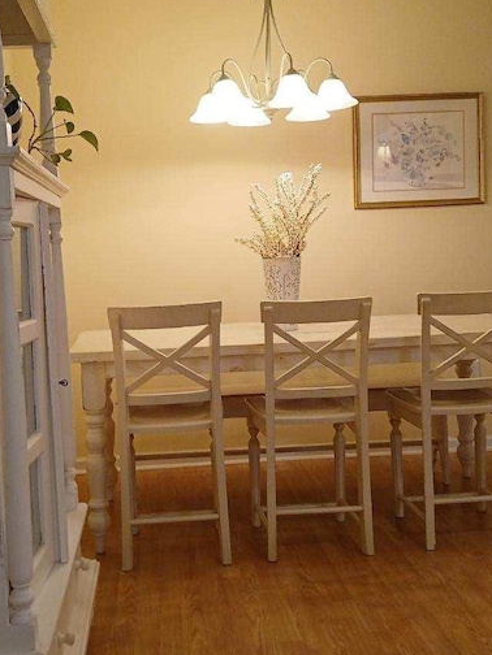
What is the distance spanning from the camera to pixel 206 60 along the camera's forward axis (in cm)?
369

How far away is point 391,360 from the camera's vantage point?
286 centimetres

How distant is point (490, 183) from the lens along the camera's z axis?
3928 mm

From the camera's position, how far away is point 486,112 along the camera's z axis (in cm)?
389

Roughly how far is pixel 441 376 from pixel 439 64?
5.40 ft

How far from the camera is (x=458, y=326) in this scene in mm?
3112

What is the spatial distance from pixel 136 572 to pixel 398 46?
2.81m

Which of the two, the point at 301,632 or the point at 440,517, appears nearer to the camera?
the point at 301,632

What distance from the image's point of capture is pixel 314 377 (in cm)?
332

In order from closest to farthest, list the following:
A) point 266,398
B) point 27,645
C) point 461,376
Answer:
point 27,645 → point 266,398 → point 461,376

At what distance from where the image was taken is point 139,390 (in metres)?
3.36

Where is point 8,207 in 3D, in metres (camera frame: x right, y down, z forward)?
(-0.43, -0.22, 1.32)

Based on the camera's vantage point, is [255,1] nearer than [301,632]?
No

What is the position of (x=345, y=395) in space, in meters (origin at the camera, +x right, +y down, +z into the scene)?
(0.35, 0.24, 2.72)

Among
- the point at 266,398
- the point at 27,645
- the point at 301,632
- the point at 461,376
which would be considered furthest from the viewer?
the point at 461,376

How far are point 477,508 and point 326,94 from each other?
69.4 inches

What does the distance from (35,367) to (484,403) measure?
5.67ft

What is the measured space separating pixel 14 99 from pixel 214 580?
1665mm

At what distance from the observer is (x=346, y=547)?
279 cm

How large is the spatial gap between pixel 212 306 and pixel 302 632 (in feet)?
3.37

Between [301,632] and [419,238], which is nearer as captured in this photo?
[301,632]

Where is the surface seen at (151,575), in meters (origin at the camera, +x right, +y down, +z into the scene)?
(-0.32, 0.84, 2.58)

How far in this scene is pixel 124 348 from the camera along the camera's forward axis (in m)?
2.76
